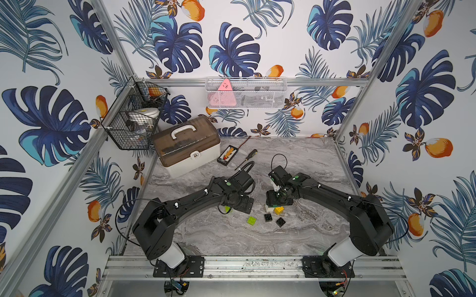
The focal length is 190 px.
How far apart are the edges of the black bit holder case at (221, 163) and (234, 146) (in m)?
0.134
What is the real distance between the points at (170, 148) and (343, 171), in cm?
98.3
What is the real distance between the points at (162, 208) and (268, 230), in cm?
55.3
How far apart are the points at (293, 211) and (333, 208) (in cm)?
40.9
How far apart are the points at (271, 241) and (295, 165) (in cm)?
46.9
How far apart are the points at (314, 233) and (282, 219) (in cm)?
15.3
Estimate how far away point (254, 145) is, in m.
1.192
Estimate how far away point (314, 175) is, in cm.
105.2
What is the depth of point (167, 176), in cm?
103.8
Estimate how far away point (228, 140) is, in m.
1.220
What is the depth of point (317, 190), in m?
0.568
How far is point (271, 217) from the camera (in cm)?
87.8
